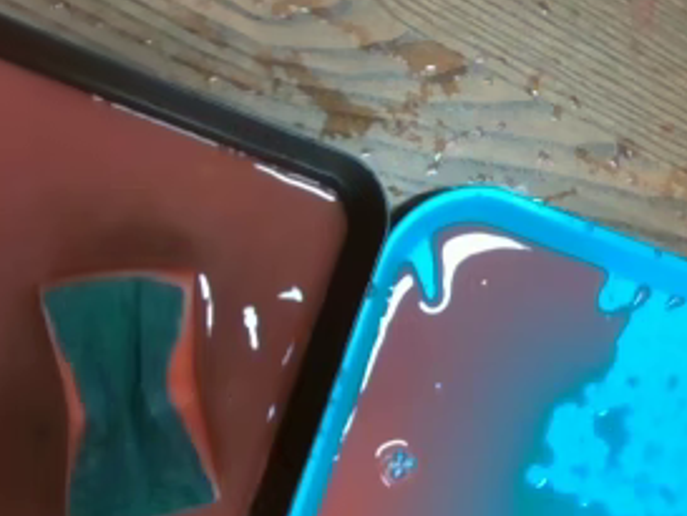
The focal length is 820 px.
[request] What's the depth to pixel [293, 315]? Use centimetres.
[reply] The z-distance from the camera to pixel [293, 315] is 34.3 cm.
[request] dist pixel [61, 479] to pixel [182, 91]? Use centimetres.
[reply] The estimated distance from pixel [182, 91] to pixel [61, 479] is 15.6 cm.
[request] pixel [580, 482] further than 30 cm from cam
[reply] yes
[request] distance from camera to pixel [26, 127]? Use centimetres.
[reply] From the look of it, pixel [26, 127] is 32.5 cm from the camera.
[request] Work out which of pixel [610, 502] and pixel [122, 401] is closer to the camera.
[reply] When pixel [610, 502] and pixel [122, 401] are compared by distance to the camera, the closer is pixel [122, 401].
